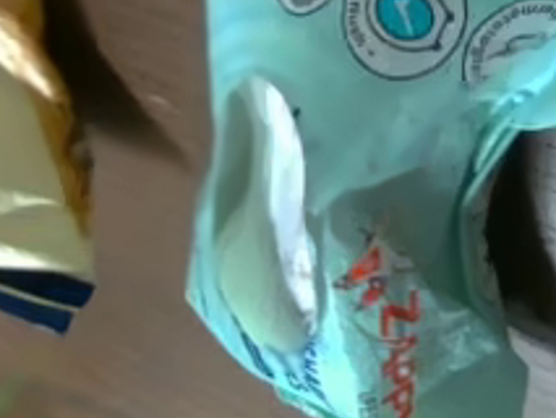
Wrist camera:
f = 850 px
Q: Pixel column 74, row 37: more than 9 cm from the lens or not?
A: Yes
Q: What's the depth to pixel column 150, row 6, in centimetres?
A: 16.6
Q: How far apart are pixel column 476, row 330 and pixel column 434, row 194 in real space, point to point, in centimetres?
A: 3.0
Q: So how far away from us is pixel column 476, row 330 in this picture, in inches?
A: 5.3
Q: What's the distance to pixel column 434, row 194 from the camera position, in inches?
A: 4.5
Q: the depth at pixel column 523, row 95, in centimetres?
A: 9.6
